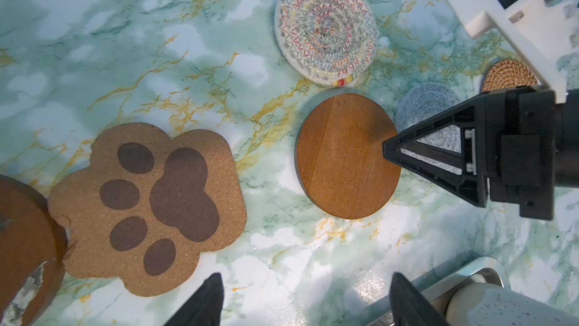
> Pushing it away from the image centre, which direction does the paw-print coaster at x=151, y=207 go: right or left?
left
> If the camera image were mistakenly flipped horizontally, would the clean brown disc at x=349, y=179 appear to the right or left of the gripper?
left
